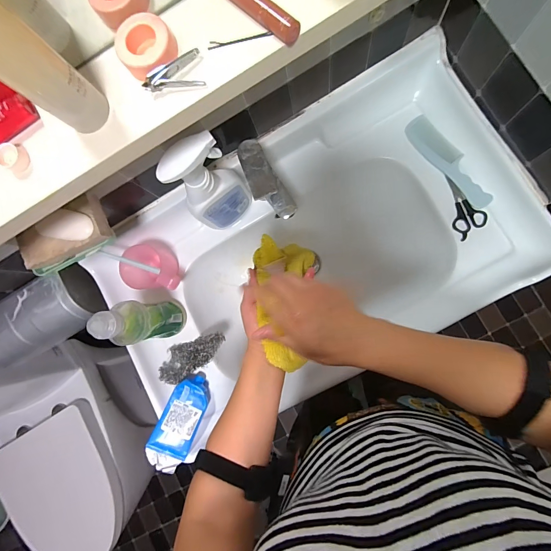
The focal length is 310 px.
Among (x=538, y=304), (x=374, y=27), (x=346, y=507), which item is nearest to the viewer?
(x=346, y=507)

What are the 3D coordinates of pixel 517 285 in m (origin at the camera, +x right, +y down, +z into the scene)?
(0.429, 0.017, 0.547)

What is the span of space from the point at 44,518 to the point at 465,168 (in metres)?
1.551

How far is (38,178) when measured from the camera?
0.309 meters

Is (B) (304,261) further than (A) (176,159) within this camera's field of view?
Yes

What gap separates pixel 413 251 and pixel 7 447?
1.414 metres

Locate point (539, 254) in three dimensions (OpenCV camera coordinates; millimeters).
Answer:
(468, -38, 545)

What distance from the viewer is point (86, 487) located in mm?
1021

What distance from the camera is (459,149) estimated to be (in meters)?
0.599

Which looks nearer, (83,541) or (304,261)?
(304,261)

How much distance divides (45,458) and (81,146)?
119.3cm

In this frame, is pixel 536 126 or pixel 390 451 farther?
pixel 536 126

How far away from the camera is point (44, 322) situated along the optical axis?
66.7 cm

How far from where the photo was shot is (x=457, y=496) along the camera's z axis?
0.759 feet

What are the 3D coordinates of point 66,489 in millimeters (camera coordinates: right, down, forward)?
(-676, 692, 1032)

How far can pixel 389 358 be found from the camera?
313 mm

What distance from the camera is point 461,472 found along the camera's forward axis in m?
0.249

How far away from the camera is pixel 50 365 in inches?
40.72

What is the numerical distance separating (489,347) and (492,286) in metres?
0.336

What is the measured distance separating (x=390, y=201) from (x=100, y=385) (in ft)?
3.717

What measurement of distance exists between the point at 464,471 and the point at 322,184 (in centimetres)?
57.7

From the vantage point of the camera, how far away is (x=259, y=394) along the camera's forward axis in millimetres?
414

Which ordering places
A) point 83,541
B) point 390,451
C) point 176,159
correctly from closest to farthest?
point 390,451
point 176,159
point 83,541
